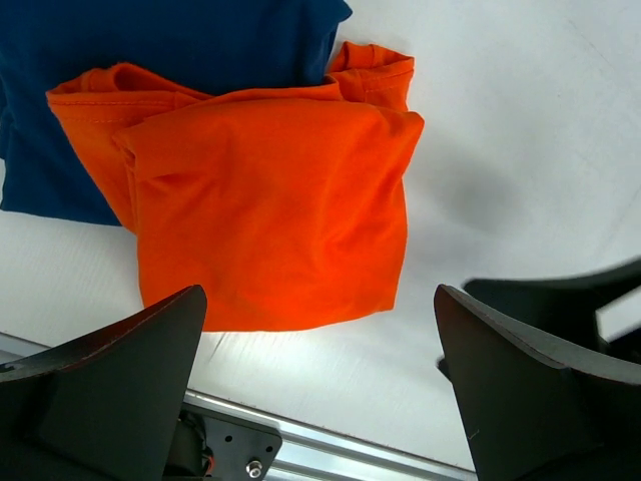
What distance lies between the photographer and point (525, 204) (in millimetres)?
390

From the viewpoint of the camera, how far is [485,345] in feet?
0.337

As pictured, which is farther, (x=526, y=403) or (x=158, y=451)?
(x=158, y=451)

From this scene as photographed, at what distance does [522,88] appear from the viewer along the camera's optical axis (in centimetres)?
35.9

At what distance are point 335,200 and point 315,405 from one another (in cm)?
21.6

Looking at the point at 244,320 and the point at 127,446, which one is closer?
the point at 127,446

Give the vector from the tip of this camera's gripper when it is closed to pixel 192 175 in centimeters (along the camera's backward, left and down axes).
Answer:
(-6.0, 6.8, -5.5)

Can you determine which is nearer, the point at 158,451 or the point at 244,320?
the point at 158,451

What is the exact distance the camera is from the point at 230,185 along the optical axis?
0.715ft

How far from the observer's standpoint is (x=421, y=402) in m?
0.410

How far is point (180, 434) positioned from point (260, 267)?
0.475 feet

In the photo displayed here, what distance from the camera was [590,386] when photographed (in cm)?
6.2

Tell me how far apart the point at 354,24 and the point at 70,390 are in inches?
12.25

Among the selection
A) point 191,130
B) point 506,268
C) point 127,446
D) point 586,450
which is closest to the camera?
point 586,450

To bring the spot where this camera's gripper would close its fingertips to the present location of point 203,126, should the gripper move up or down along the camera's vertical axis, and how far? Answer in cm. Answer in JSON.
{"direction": "up", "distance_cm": 7.8}

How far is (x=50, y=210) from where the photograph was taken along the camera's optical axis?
258 millimetres

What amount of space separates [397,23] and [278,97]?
0.503ft

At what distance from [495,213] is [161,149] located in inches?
12.24

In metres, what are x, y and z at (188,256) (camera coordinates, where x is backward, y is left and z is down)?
(-0.238, 0.081, 0.006)

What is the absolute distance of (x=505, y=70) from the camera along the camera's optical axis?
1.148ft

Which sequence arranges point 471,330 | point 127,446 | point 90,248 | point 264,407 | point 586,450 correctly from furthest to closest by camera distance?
point 264,407 → point 90,248 → point 471,330 → point 127,446 → point 586,450

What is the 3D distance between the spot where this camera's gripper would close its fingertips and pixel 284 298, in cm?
13.5

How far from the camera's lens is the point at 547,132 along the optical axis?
37.9 cm

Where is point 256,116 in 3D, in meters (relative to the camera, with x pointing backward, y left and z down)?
(-0.207, 0.035, -0.069)

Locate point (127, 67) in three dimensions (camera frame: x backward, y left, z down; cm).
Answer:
(-20.0, 10.0, -9.2)

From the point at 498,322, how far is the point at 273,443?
0.315m

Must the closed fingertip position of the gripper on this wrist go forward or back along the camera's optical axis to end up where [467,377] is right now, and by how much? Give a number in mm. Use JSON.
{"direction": "back", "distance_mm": 33}
